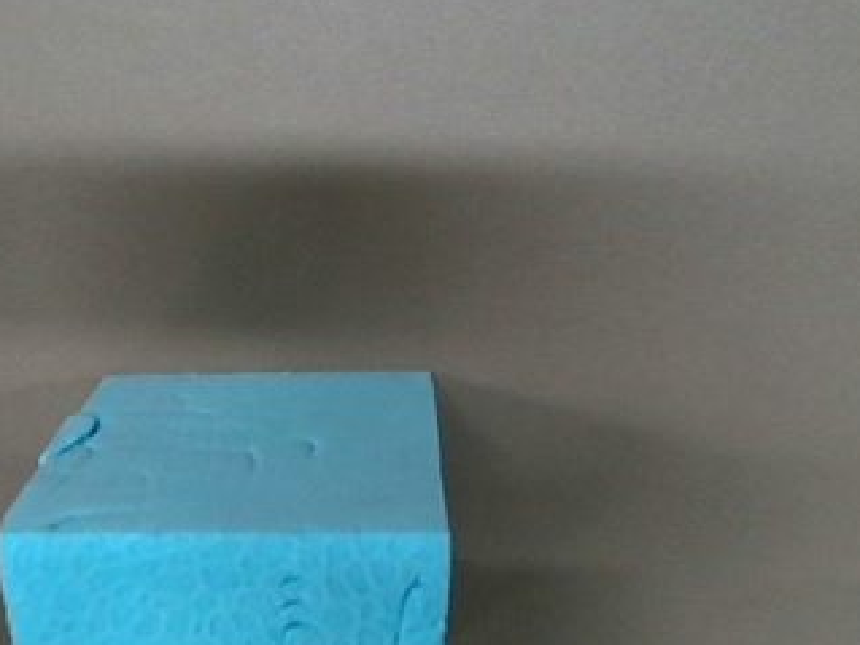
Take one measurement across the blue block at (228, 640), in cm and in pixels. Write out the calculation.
True span ≈ 5.5 cm
Endpoints: (14, 640), (443, 640)
Span in pixels = 443 - 14 = 429 px
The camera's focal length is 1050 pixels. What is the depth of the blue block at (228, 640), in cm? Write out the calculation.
Depth = focal length * true span / span in pixels = 1050 * 5.5 / 429 = 13.5 cm
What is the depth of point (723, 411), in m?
0.19
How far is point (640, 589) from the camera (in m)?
0.20
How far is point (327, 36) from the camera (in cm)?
17.3
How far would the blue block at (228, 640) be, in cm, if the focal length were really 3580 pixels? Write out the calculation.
Depth = focal length * true span / span in pixels = 3580 * 5.5 / 429 = 45.9 cm
